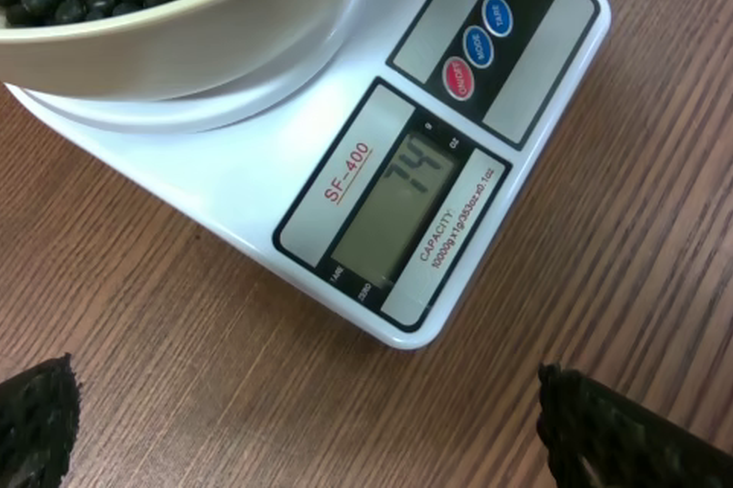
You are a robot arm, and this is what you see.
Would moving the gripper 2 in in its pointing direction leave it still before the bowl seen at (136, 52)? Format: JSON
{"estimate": false}
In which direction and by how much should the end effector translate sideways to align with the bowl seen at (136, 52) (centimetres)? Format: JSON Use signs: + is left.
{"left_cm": 3.3}
